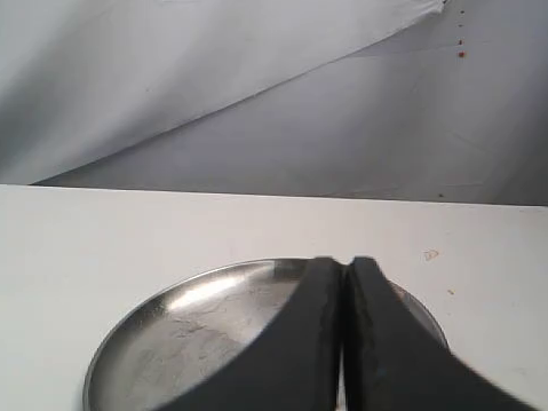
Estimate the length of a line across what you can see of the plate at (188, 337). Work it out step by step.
Real span ≈ 22.1 cm
Edges: (83, 400), (296, 259)
Span in pixels = √((296 - 83)² + (400 - 259)²) = 255 px
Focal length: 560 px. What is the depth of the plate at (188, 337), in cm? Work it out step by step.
Depth = focal length · real span / span in pixels = 560 · 22.1 / 255 = 48.5 cm
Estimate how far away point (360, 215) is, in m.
0.69
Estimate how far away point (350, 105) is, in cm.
89.8
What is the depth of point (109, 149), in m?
0.96
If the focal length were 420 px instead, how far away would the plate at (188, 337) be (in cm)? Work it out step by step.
Depth = focal length · real span / span in pixels = 420 · 22.1 / 255 = 36.4 cm
